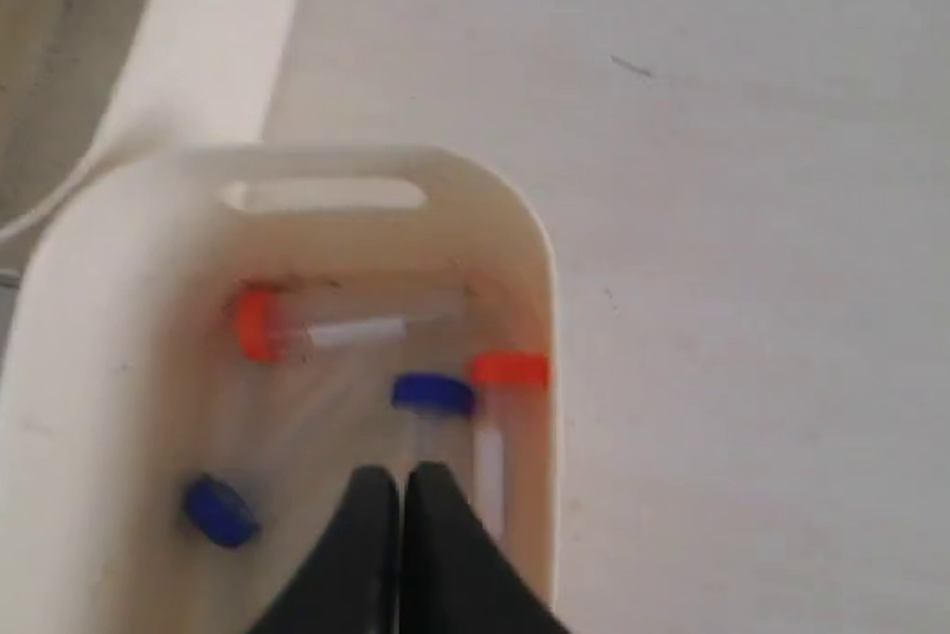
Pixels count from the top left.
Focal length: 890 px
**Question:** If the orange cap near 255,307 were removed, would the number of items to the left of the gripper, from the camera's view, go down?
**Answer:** yes

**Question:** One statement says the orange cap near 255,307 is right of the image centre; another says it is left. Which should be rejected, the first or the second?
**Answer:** the first

